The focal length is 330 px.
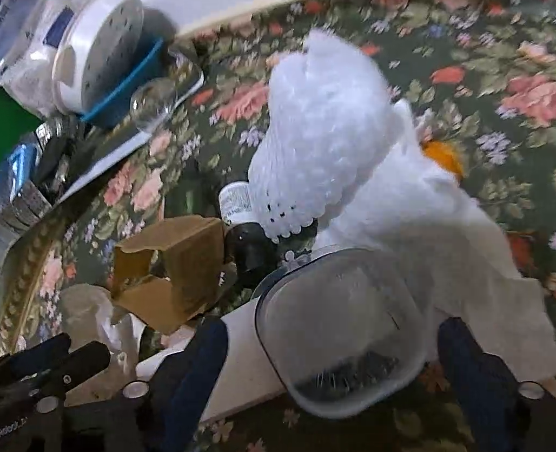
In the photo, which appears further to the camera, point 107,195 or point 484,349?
point 107,195

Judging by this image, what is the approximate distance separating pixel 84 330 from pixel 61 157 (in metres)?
0.28

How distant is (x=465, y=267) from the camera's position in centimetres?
13.4

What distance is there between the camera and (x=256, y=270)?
7.37 inches

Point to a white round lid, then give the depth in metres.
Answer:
[96, 42], 0.317 metres

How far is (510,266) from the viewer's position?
0.419 feet

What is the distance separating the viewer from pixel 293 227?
7.03 inches

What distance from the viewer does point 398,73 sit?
239 mm

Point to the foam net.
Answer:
[323,134]

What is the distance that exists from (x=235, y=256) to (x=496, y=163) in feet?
0.54

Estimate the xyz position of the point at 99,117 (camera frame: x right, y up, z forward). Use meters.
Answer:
(-0.245, 0.145, 0.387)

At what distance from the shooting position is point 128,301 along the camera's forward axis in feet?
0.69

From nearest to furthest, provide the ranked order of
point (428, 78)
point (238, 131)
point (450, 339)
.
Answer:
point (450, 339) → point (428, 78) → point (238, 131)

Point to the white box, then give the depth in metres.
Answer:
(247,367), 0.149 metres

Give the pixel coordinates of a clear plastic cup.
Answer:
(339, 329)

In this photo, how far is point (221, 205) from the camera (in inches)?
8.33

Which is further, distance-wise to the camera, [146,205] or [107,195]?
[107,195]

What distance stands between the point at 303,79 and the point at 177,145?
22.2 centimetres

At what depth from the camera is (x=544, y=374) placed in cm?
10.2

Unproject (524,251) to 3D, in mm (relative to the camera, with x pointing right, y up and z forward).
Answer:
(124, -12, 134)

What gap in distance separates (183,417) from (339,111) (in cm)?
11.8
